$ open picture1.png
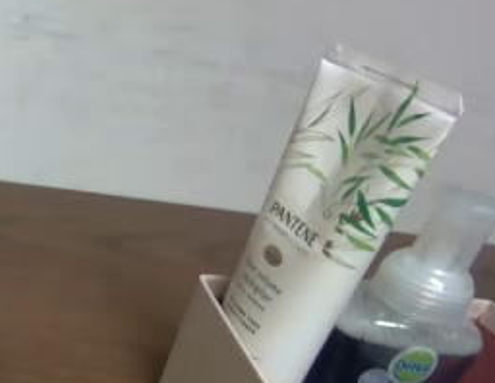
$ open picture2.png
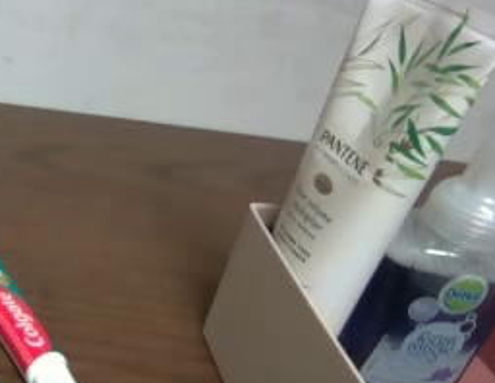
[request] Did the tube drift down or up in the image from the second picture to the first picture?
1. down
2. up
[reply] 1.
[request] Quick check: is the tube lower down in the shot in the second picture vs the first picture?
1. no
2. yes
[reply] 1.
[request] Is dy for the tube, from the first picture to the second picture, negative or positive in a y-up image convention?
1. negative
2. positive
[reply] 2.
